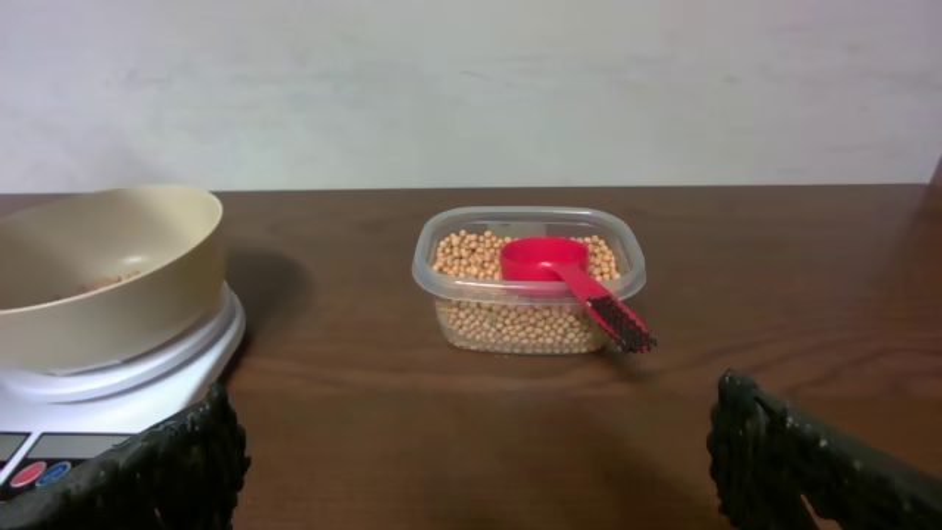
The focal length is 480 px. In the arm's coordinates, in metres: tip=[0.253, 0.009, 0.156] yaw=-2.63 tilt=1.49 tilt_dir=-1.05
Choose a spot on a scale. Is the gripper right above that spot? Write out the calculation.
Scale: pixel (69, 414)
Spot straight below the gripper: below the image
Offset right in the image ≈ -0.245 m
Offset up in the image ≈ 0.135 m
Image right, in the arm's axes = (cos(yaw), sin(yaw)) = (cos(-2.63), sin(-2.63)) = (-0.872, -0.490)
Image up, in the arm's axes = (-sin(yaw), cos(yaw)) = (0.490, -0.872)
Move = offset right × image right + offset up × image up = -0.245 × (-0.872, -0.490) + 0.135 × (0.490, -0.872) = (0.280, 0.002) m
Target = tip + move = (0.253, 0.009) + (0.280, 0.002) = (0.533, 0.011) m
Length of the move = √(0.280² + 0.002²) = 0.280 m
Lined up (within 0.02 m)? 0.280 ≥ 0.02, so no
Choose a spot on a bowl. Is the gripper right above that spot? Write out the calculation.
Bowl: pixel (112, 256)
Spot straight below the gripper: below the image
Offset right in the image ≈ -0.286 m
Offset up in the image ≈ 0.260 m
Image right, in the arm's axes = (cos(yaw), sin(yaw)) = (cos(-2.63), sin(-2.63)) = (-0.872, -0.490)
Image up, in the arm's axes = (-sin(yaw), cos(yaw)) = (0.490, -0.872)
Move = offset right × image right + offset up × image up = -0.286 × (-0.872, -0.490) + 0.260 × (0.490, -0.872) = (0.377, -0.087) m
Target = tip + move = (0.253, 0.009) + (0.377, -0.087) = (0.630, -0.078) m
Length of the move = √(0.377² + (-0.087)²) = 0.387 m
Lined up (within 0.02 m)? 0.387 ≥ 0.02, so no
